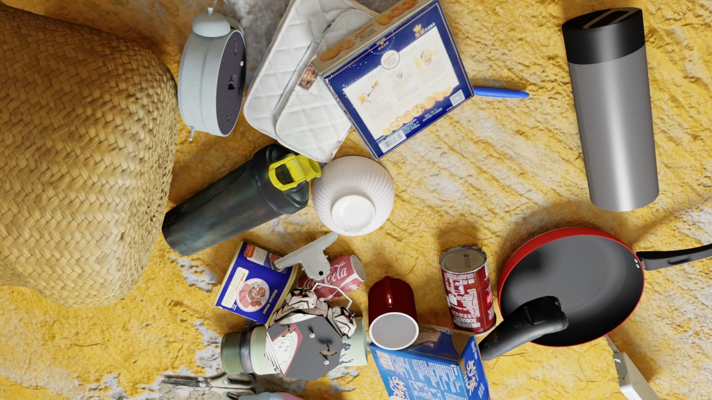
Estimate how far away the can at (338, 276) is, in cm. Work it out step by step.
Edges: (298, 287), (358, 258)
Actual size ~ 10.0 cm
Size in pixels = sqrt((358 - 298)**2 + (287 - 258)**2) = 67 px
Focal length ~ 510 px
Distance = focal length * actual size / size in pixels = 510 * 10.0 / 67 = 76.1 cm
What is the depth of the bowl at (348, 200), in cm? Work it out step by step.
Edges: (311, 195), (394, 195)
Actual size ~ 11.4 cm
Size in pixels = 394 - 311 = 83 px
Distance = focal length * actual size / size in pixels = 510 * 11.4 / 83 = 70.0 cm
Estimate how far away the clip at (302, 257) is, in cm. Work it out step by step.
Edges: (276, 267), (338, 234)
Actual size ~ 10.0 cm
Size in pixels = sqrt((338 - 276)**2 + (267 - 234)**2) = 70 px
Distance = focal length * actual size / size in pixels = 510 * 10.0 / 70 = 72.9 cm
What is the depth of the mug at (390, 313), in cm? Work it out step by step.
Edges: (393, 277), (393, 350)
Actual size ~ 11.0 cm
Size in pixels = 350 - 277 = 73 px
Distance = focal length * actual size / size in pixels = 510 * 11.0 / 73 = 76.8 cm
